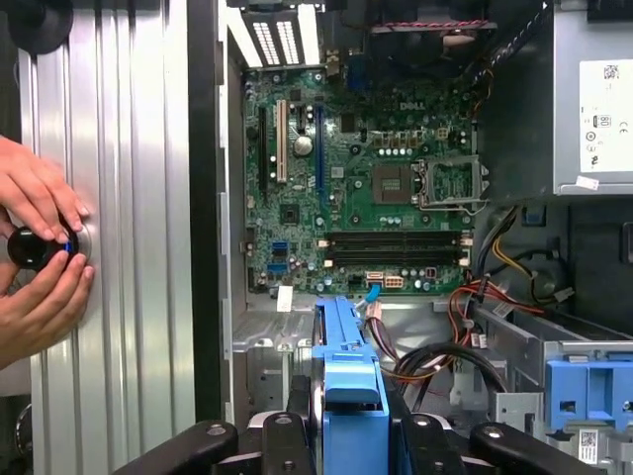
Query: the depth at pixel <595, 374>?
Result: I'd estimate 271 mm.
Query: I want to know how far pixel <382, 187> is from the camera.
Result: It's 419 mm away.
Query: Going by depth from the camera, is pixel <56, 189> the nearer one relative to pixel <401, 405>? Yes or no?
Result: No.
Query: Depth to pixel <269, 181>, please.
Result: Close to 424 mm.
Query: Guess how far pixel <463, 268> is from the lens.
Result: 419 mm, roughly.
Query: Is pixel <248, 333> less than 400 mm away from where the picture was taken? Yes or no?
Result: Yes.
